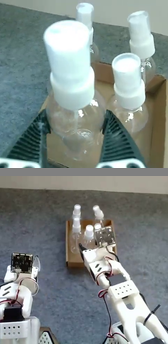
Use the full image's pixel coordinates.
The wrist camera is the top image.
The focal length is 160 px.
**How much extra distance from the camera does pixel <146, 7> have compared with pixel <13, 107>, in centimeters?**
7.8 cm

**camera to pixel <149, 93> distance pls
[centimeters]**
25.2 cm

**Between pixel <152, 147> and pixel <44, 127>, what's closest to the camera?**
pixel <44, 127>

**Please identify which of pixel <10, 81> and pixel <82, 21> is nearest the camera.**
pixel <82, 21>

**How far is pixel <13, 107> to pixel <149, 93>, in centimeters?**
21.3 cm

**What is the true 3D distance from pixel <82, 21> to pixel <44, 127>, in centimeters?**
10.9 cm

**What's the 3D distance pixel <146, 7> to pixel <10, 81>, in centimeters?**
30.0 cm

